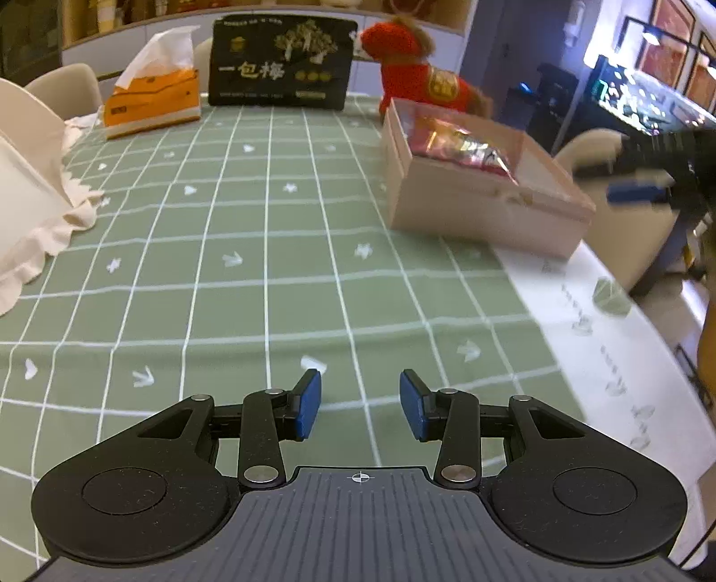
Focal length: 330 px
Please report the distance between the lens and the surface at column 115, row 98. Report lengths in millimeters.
The depth is 319mm.

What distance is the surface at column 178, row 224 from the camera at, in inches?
Estimated at 9.8in.

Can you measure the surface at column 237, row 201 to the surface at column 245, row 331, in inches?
My estimate is 5.6in.

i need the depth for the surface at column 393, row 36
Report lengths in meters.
About 0.384m from the camera.

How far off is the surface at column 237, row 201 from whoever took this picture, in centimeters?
Somewhere near 28.1cm.

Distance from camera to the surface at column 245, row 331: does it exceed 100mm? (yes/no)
yes

